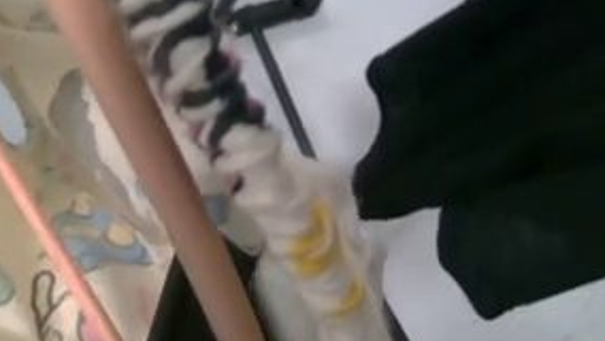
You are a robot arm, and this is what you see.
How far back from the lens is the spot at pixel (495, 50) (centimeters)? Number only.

60.0

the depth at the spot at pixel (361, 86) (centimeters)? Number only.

120.7

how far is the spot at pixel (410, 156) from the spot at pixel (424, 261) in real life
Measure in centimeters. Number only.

52.8

